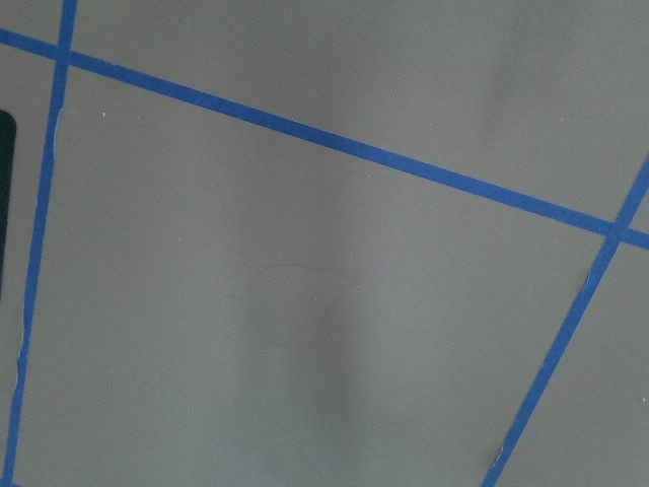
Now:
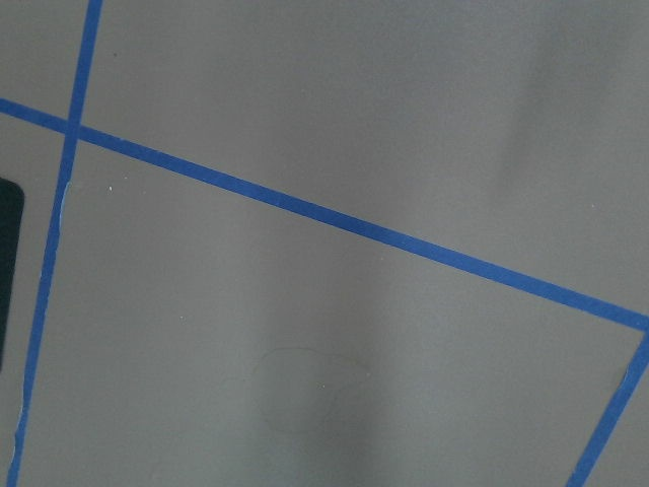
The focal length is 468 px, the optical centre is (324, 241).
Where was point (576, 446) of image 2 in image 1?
[544, 344]
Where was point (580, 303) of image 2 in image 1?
[549, 212]
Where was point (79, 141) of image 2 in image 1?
[70, 67]
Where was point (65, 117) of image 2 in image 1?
[55, 43]
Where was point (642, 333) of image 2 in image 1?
[603, 237]
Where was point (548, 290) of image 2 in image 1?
[520, 201]
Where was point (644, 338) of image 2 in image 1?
[605, 242]
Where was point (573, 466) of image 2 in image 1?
[541, 361]
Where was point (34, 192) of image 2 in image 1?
[27, 120]
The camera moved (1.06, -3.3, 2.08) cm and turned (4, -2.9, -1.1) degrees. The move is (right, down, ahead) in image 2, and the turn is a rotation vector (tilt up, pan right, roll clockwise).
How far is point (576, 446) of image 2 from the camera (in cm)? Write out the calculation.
In image 1: (544, 344)
Lens distortion: small
With the camera's turn undone = (544, 344) rotated by (-4, 2.9, 1.1) degrees = (576, 387)
Parallax in y = 387 - 446 = -59 px
Pixels from centre = 387 - 241 = 146 px
Depth = (focal length · move down - pixels from centre · move ahead) / parallax = (468 · (-3.3) - 146 · 2.08) / (-59) = (-1544.4 - 303.68) / (-59) = -1848.08 / (-59) = 31.3 cm
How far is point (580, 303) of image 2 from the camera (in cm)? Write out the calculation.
In image 1: (549, 212)
Lens distortion: small
With the camera's turn undone = (549, 212) rotated by (-4, 2.9, 1.1) degrees = (579, 249)
Parallax in y = 249 - 303 = -54 px
Pixels from centre = 249 - 241 = 8 px
Depth = (focal length · move down - pixels from centre · move ahead) / parallax = (468 · (-3.3) - 8 · 2.08) / (-54) = (-1544.4 - 16.64) / (-54) = -1561.04 / (-54) = 28.9 cm
